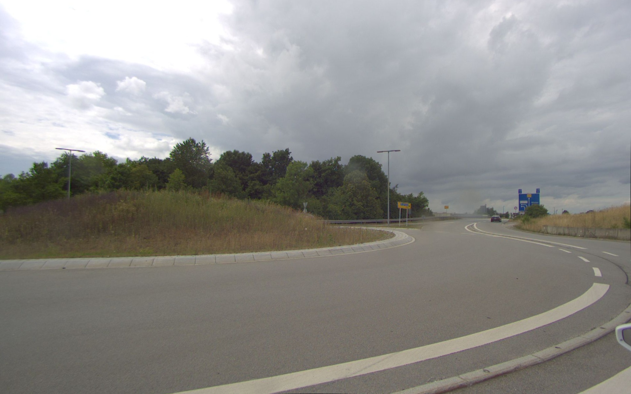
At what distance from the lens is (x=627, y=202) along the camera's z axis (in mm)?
27262

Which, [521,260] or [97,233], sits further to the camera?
[97,233]

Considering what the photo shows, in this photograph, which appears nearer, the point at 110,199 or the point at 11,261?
the point at 11,261

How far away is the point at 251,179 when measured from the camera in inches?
2431

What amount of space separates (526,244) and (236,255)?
1281 cm

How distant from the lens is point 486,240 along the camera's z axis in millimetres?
16153

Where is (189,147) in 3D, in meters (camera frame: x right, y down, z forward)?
(-25.57, -10.03, 64.55)

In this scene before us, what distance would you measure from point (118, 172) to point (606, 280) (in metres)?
58.0

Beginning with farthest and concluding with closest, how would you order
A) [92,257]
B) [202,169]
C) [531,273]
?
[202,169] > [92,257] > [531,273]

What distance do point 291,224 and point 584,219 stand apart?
27.7 m

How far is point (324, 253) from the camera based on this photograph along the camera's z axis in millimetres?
9981

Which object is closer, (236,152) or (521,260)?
(521,260)

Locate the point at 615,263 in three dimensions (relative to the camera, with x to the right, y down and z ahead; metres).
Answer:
(8.66, 1.80, 9.42)

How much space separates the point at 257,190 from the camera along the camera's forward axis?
2367 inches

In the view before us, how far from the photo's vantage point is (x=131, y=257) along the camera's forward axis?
8334 mm

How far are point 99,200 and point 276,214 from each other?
8.77m

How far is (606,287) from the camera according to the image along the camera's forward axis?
251 inches

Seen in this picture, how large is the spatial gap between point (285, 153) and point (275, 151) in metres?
2.49

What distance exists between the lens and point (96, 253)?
9.53 metres

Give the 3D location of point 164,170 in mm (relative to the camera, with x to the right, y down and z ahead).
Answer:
(-28049, -5007, 59338)

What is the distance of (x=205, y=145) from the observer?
215ft

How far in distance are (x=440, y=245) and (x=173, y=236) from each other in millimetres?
11001

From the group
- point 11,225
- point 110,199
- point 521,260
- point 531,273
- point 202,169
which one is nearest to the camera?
point 531,273
